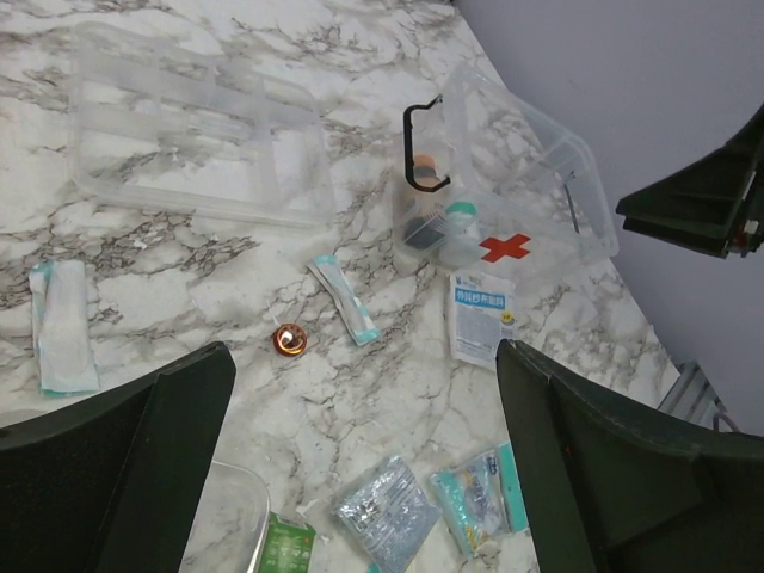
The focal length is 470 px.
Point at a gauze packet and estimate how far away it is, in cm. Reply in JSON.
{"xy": [62, 321], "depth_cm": 28.7}
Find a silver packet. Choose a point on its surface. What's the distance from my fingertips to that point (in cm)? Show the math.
Where the fingertips would meet: pixel (363, 351), depth ~ 14.9 cm
Silver packet: pixel (383, 513), depth ~ 34.3 cm
Ahead = object depth - fingertip depth = 34.3 - 14.9 = 19.4 cm
Right of the fingertips ~ 0.5 cm
Down from the fingertips ~ 14.4 cm
Straight-line distance = sqrt(ahead**2 + right**2 + down**2) = sqrt(19.4**2 + 0.5**2 + 14.4**2) = 24.2 cm
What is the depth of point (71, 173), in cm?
32.9
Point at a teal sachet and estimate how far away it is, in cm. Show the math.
Location: (344, 300)
Edge pixels: (318, 255), (369, 342)
Size in pixels = sqrt((369 - 318)**2 + (342 - 255)**2) = 101 px
Physical size ~ 8.8 cm
Depth = focal length * physical size / size in pixels = 470 * 8.8 / 101 = 41.0 cm
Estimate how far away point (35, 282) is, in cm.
28.7
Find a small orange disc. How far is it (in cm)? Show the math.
Location: (289, 342)
Edge pixels: (272, 340), (306, 340)
Size in pixels = 306 - 272 = 34 px
Physical size ~ 2.7 cm
Depth = focal length * physical size / size in pixels = 470 * 2.7 / 34 = 37.3 cm
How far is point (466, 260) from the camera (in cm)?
49.3
